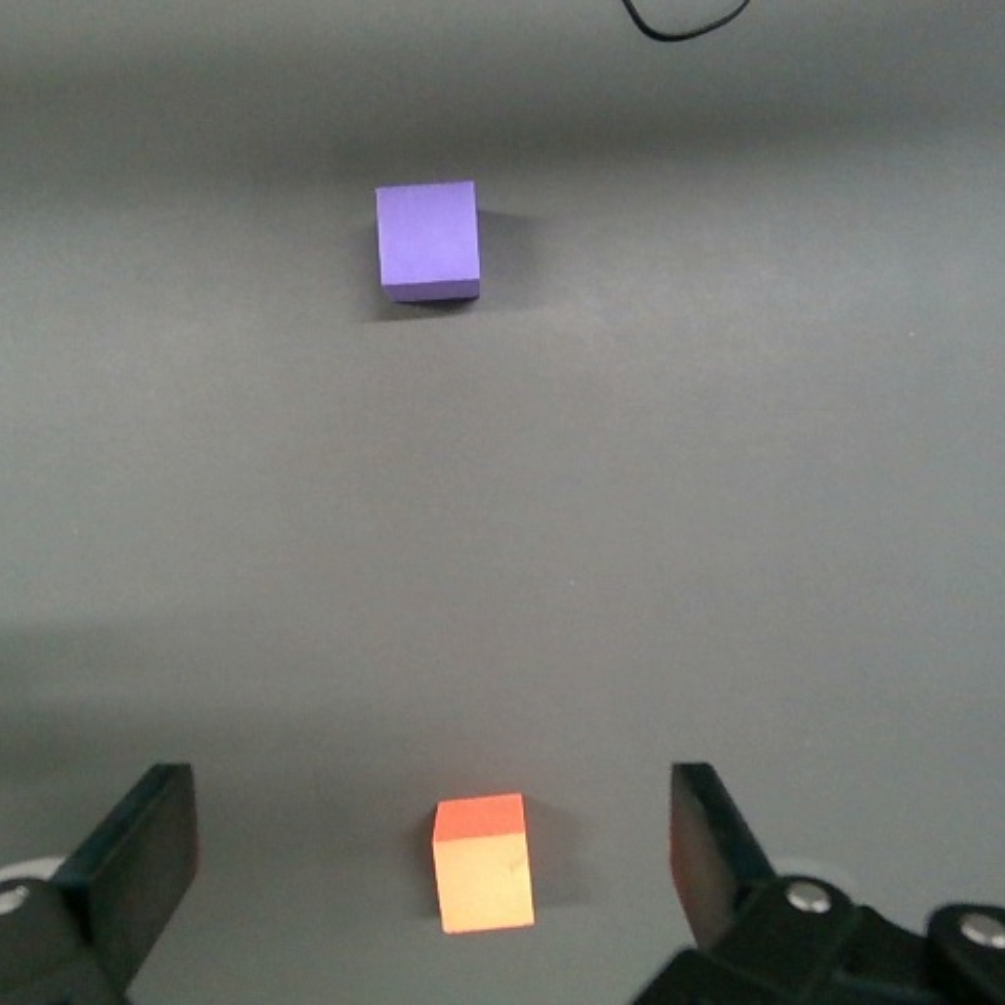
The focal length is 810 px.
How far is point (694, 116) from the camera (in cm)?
54.9
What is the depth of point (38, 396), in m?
0.57
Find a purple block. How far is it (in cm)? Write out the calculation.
Location: (426, 220)
Edges: (424, 184), (432, 299)
Size in pixels = √((432 - 424)² + (299 - 184)²) = 115 px
Physical size ≈ 7.0 cm
Distance from the camera = focal length · physical size / size in pixels = 810 · 7.0 / 115 = 49.3 cm
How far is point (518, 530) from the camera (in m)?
0.57
